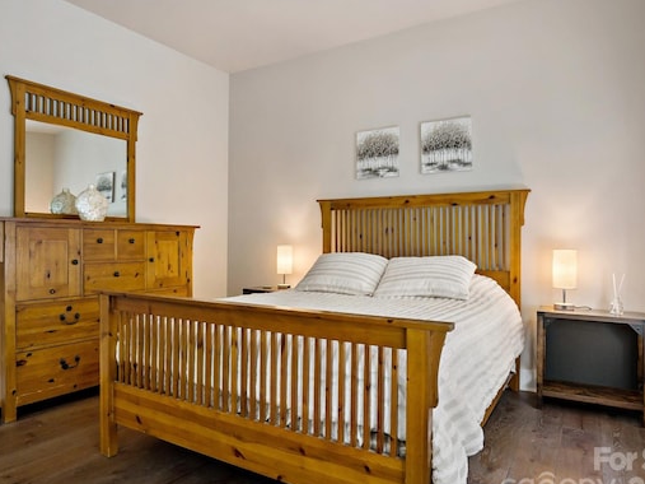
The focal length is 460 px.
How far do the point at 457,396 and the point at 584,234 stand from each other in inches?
82.0

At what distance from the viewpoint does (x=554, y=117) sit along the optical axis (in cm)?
329

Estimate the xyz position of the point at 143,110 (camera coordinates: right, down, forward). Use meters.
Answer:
(-1.58, -1.15, 4.03)

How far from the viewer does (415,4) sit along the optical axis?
3.48 m

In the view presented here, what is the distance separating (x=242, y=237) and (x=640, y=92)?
354cm

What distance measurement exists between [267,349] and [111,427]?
0.98 m

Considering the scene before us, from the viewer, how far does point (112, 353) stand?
87.7 inches

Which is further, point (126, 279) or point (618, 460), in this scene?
point (126, 279)

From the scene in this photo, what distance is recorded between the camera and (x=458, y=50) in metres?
3.66

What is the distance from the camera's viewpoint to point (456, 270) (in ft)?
10.2

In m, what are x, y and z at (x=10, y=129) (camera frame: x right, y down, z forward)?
(-2.12, -0.76, 3.11)

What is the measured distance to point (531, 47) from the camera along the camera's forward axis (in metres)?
3.38

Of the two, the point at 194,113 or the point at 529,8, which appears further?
the point at 194,113

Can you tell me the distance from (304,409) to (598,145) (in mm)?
2753

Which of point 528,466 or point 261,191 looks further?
point 261,191

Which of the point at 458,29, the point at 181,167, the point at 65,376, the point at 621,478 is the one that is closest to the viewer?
the point at 621,478

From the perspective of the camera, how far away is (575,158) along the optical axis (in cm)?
321

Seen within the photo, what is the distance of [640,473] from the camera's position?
207 centimetres

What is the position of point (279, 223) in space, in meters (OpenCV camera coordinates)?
(-0.43, -0.18, 4.57)

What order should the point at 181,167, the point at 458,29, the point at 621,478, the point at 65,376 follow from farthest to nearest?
the point at 181,167 → the point at 458,29 → the point at 65,376 → the point at 621,478

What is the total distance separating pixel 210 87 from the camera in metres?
4.71

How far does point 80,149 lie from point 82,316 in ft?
4.28

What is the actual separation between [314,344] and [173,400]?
2.54 feet
